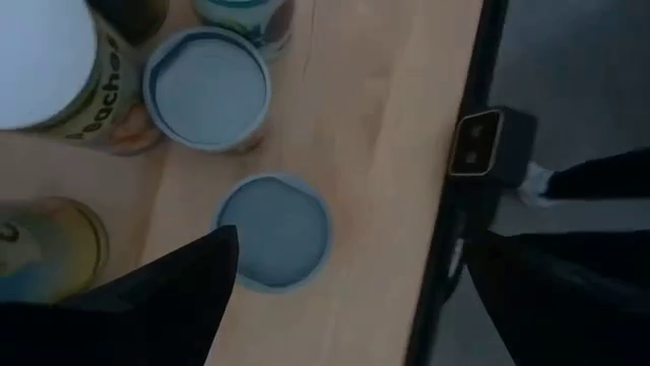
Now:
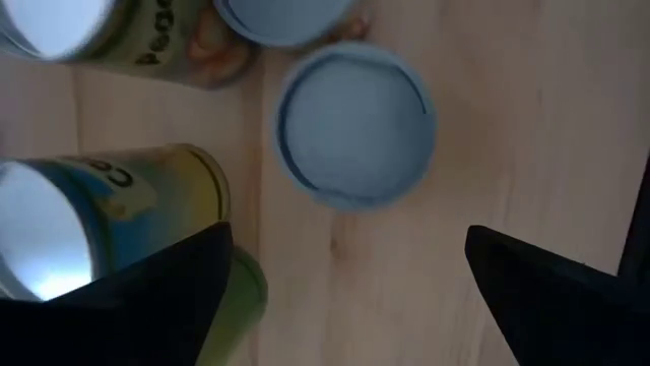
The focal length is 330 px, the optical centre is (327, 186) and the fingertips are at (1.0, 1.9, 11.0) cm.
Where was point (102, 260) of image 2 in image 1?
out of view
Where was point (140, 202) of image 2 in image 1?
[24, 258]
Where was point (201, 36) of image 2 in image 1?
[126, 124]
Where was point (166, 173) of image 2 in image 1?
[52, 228]
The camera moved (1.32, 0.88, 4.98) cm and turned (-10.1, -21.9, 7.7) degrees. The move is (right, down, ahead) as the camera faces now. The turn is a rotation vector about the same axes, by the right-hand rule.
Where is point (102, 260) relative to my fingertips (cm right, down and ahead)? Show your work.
In image 1: out of view, so can't triangulate
Depth by eye ≈ 12.4 cm
Right of the camera = (x − centre x) × depth ÷ focal length = (102 − 327) × 12.4 ÷ 330 = -8.5 cm
Down from the camera = (y − centre y) × depth ÷ focal length = (260 − 186) × 12.4 ÷ 330 = 2.8 cm
From the fingertips = (right, down, depth) − fingertips = (-8.5, 2.8, 12.4) − (1.0, 1.9, 11.0) = (-9.5, 0.9, 1.4) cm
Between the fingers? no
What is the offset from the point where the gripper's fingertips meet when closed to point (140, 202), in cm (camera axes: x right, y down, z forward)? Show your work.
In image 1: (24, 258)
Lens distortion: small
With the camera's turn undone = (24, 258) rotated by (10.1, 21.9, -7.7) degrees = (212, 213)
Parallax in x = 212 − 140 = 72 px
Pixels from centre = 212 − 327 = -115 px
Depth = (focal length × move right − pixels from centre × move ahead) ÷ parallax = (330 × 1.32 − (-115) × 4.98) ÷ 72 = (435.6 − (-572.7)) ÷ 72 = 1008.3 ÷ 72 = 14.0 cm
Right of the camera = (x − centre x) × depth ÷ focal length = (140 − 327) × 14.0 ÷ 330 = -7.9 cm
Down from the camera = (y − centre y) × depth ÷ focal length = (202 − 186) × 14.0 ÷ 330 = 0.7 cm
From the fingertips = (right, down, depth) − fingertips = (-7.9, 0.7, 14.0) − (1.0, 1.9, 11.0) = (-8.9, -1.2, 3.0) cm
Between the fingers? no
